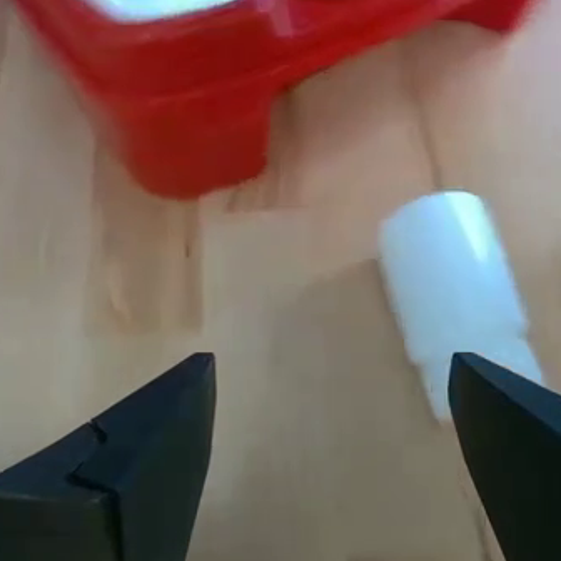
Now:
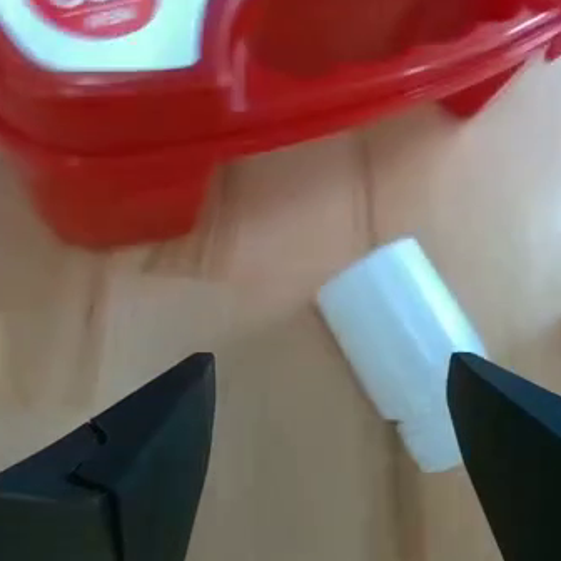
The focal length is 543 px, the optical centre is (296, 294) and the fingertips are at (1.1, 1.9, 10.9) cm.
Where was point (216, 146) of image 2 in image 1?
[266, 75]
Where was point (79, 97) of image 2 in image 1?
[153, 42]
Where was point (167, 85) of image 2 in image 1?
[220, 19]
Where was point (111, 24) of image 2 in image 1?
out of view
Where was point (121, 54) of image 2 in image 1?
out of view
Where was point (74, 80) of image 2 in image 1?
[148, 28]
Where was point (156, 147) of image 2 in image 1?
[220, 79]
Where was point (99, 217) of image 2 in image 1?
[180, 165]
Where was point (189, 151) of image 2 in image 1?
[244, 83]
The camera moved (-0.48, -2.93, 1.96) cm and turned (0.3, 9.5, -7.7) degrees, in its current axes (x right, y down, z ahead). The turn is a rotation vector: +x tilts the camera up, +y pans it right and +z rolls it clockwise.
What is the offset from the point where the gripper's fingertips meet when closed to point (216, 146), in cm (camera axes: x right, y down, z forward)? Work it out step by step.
Same point in image 1: (266, 75)
Lens distortion: small
Corrected for the turn = (266, 75) rotated by (-0.3, -9.5, 7.7) degrees = (205, 66)
Disparity in y = 66 - 146 = -80 px
Pixels from centre = 66 - 294 = -228 px
Depth = (focal length * move down - pixels from centre * move ahead) / disparity = (543 * (-2.93) - (-228) * 1.96) / (-80) = (-1590.99 - (-446.88)) / (-80) = -1144.11 / (-80) = 14.3 cm
Right of the camera = (x - centre x) * depth / focal length = (216 - 296) * 14.3 / 543 = -2.1 cm
Down from the camera = (y - centre y) * depth / focal length = (146 - 294) * 14.3 / 543 = -3.9 cm
Offset = (right, down, depth) - fingertips = (-2.1, -3.9, 14.3) - (1.1, 1.9, 10.9) = (-3.2, -5.8, 3.4) cm
Would the fingertips close on that exact spot? no
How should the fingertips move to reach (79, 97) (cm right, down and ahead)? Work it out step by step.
Same point in image 1: (153, 42)
Lens distortion: small
Corrected for the turn = (153, 42) rotated by (-0.3, -9.5, 7.7) degrees = (90, 8)
Disparity in y = 8 - 97 = -89 px
Pixels from centre = 8 - 294 = -286 px
Depth = (focal length * move down - pixels from centre * move ahead) / disparity = (543 * (-2.93) - (-286) * 1.96) / (-89) = (-1590.99 - (-560.56)) / (-89) = -1030.43 / (-89) = 11.6 cm
Right of the camera = (x - centre x) * depth / focal length = (79 - 296) * 11.6 / 543 = -4.6 cm
Down from the camera = (y - centre y) * depth / focal length = (97 - 294) * 11.6 / 543 = -4.2 cm
Offset = (right, down, depth) - fingertips = (-4.6, -4.2, 11.6) - (1.1, 1.9, 10.9) = (-5.7, -6.1, 0.7) cm
Would the fingertips close on that exact spot? no
